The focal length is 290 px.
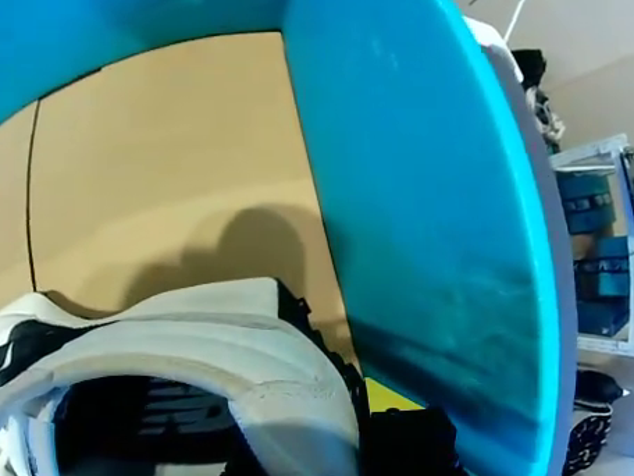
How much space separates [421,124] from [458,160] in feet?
0.061

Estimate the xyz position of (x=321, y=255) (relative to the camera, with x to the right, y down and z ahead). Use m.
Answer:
(0.003, 0.011, 0.181)

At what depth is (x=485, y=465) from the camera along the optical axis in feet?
0.239

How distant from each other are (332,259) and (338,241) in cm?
1.8

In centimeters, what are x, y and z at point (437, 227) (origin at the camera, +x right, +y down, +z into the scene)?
(3.8, -0.4, 8.7)

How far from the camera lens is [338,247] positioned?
0.170 m

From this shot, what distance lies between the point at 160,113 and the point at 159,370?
0.165 m

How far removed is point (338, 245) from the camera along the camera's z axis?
170 millimetres

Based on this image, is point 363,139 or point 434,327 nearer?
point 434,327

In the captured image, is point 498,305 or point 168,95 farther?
point 168,95

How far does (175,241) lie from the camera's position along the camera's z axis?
15.9 centimetres

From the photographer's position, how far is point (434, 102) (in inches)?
2.94

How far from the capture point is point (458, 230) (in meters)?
0.078

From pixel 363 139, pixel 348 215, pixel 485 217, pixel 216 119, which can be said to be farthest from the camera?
pixel 216 119

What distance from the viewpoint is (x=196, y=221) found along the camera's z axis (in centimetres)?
16.3

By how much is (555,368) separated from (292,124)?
0.190 m

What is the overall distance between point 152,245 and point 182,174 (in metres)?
0.046

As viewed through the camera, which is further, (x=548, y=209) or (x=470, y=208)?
(x=548, y=209)

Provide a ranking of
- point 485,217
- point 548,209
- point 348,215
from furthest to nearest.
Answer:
point 548,209 > point 348,215 > point 485,217

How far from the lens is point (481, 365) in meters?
0.075

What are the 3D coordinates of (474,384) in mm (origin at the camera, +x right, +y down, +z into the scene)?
(53, 48, 79)

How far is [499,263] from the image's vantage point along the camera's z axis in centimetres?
6.4

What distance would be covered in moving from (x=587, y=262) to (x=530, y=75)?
2.970 feet
